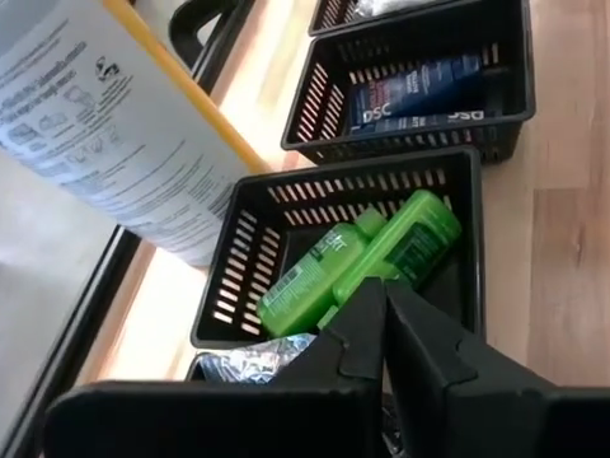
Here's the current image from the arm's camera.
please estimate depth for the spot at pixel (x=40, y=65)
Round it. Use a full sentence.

Looking through the camera, the spot at pixel (x=40, y=65) is about 19 cm away.

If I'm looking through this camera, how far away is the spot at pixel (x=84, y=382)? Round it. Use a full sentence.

The distance between the lens and the spot at pixel (x=84, y=382) is 33 cm.

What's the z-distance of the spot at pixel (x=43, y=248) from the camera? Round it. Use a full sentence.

Relative to the camera, the spot at pixel (x=43, y=248) sits at a depth of 212 cm.

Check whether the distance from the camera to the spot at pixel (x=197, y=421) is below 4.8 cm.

Yes.

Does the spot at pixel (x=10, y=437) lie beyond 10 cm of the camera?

Yes.

